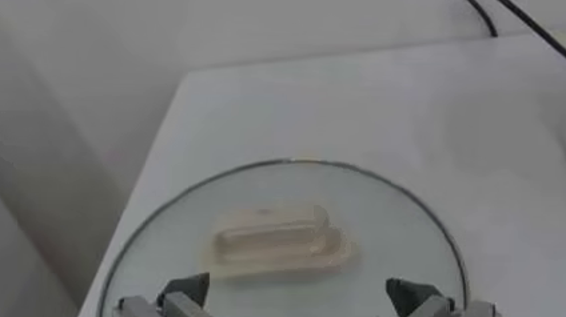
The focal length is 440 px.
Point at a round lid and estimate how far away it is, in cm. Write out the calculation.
Location: (397, 244)
Endpoints: (101, 297), (434, 214)
Apparent span = √((434 − 101)² + (297 − 214)²) = 343 px
Real span ≈ 28.1 cm
Depth = focal length × real span ÷ apparent span = 440 × 28.1 ÷ 343 = 36.0 cm
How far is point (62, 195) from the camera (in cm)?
83.9
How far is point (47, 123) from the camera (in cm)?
73.6
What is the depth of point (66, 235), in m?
0.91
